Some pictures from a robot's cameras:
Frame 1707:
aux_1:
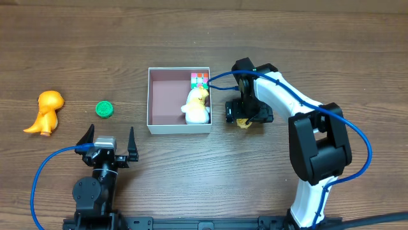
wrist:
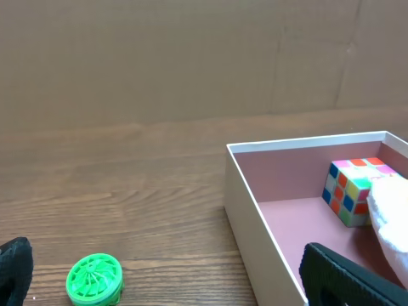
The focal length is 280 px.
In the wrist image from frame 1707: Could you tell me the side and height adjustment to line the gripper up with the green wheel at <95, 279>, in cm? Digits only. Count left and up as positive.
[6.6, -14.2]
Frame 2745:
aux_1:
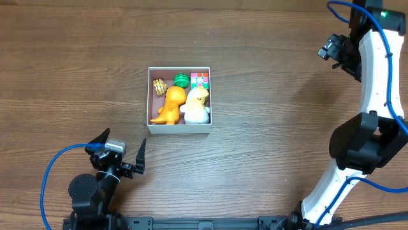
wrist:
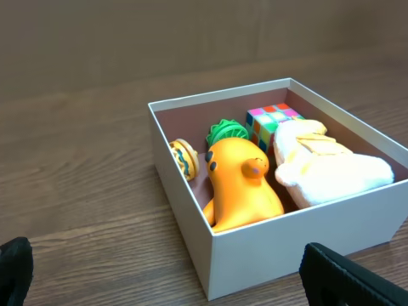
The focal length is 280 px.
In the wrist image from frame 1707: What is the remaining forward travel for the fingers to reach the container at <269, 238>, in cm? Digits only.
8.1
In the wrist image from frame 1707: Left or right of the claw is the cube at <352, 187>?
right
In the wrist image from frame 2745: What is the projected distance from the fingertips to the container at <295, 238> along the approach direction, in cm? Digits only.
8.5
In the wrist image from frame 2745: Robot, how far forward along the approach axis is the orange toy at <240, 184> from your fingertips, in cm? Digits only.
14.1
